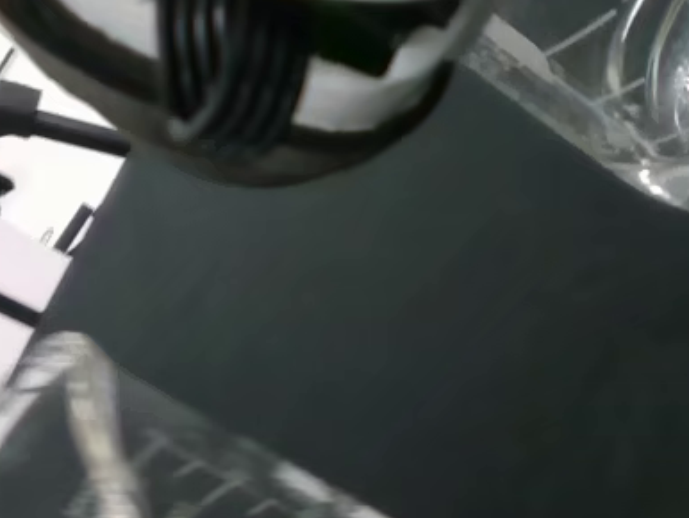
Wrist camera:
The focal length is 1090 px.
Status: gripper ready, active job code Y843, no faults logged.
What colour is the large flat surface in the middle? Very dark grey, nearly black
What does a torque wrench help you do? It helps you tighten a bolt or nut to a set torque.
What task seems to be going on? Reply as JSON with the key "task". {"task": "unclear"}
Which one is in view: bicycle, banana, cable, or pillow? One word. Cable
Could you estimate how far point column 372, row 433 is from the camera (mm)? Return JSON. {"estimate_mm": 285}
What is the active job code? Y843
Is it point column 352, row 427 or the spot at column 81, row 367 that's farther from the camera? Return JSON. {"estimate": "point column 352, row 427"}
